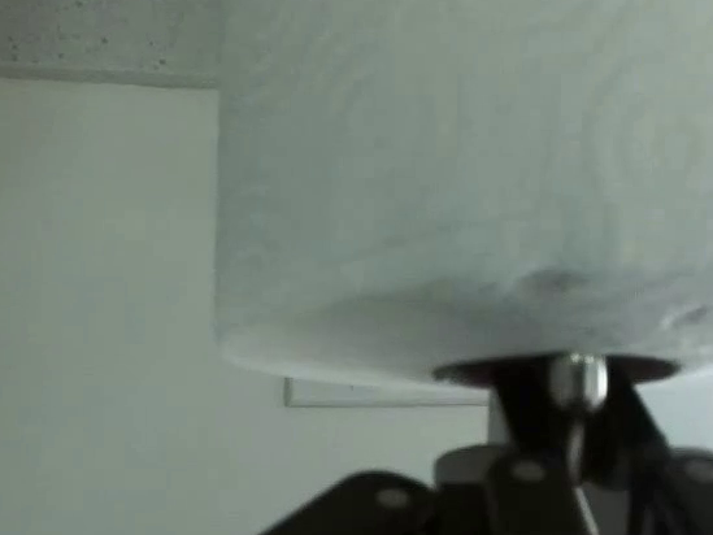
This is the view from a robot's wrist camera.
Which of the metal post @ (578, 381) or the point at (552, 38) is the shorter distance from the camera? -> the point at (552, 38)
Check whether the distance from the camera to the point at (130, 440) exceeds 100 centimetres. True or false? -> false
Say the depth of the point at (194, 320). Write numbers in words. -> fifty-eight centimetres
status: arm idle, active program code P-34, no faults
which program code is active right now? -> the active program code is P-34.
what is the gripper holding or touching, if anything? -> its dark parts reach up to the bottom of a large white roll, but it's too blurry to say if it has a firm grip.
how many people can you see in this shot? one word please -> zero
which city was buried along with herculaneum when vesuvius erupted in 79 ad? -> pompeii was buried in that eruption too.
Identify whichever of the point at (322, 30) and the point at (330, 478) lies farther from the camera. -> the point at (330, 478)
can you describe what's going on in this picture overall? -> a big pale cylinder that looks like a paper roll fills the upper right, with a dark opening at its lower end. some blurry black parts and a shiny metal piece sit just below it, and there's a plain pale surface behind.
